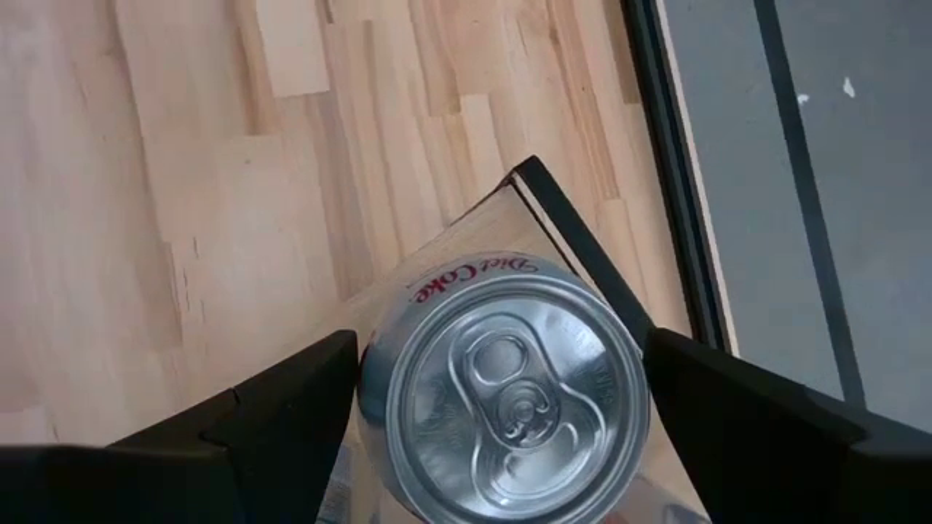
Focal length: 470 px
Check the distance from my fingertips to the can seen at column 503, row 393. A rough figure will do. 2 centimetres
